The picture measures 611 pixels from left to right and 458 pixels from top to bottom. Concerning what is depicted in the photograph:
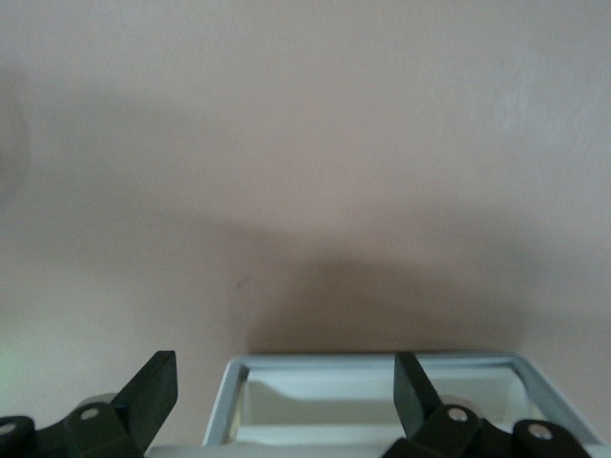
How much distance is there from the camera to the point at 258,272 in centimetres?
33.3

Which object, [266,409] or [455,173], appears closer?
[455,173]

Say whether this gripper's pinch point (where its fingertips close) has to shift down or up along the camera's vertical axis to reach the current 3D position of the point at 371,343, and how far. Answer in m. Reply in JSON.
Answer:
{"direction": "down", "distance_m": 0.043}

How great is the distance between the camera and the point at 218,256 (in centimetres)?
32.9

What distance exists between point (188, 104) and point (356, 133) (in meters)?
0.13

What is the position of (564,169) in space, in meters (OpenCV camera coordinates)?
(0.206, -0.051, 0.294)

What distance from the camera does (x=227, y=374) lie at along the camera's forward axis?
0.33m

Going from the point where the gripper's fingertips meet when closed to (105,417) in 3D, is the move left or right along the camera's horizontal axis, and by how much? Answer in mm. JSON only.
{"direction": "left", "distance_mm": 46}

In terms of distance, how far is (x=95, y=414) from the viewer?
10.3cm

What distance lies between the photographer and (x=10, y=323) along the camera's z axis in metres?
0.36

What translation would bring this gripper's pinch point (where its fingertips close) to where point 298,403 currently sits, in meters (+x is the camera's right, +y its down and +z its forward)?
(0.001, 0.097, 0.180)

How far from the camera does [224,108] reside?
0.29 m

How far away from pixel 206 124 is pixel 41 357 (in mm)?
297

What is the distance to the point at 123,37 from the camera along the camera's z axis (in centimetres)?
27.3

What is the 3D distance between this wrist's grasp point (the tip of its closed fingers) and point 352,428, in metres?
0.15

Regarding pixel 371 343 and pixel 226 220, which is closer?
pixel 226 220

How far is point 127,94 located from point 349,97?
0.17 m

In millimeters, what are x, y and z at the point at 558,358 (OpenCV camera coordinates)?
(242, 121, 354)

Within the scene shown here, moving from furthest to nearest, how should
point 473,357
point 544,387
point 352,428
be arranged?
1. point 473,357
2. point 544,387
3. point 352,428

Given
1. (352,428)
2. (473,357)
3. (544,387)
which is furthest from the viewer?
(473,357)

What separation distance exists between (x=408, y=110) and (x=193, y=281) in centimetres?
23.5

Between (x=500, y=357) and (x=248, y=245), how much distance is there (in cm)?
25.7

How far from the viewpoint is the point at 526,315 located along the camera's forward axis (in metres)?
0.34

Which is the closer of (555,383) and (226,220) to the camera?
(226,220)

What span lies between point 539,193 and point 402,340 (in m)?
0.18

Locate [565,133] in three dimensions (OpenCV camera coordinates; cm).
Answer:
(20.0, -7.8, 28.5)

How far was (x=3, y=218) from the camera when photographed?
32.4cm
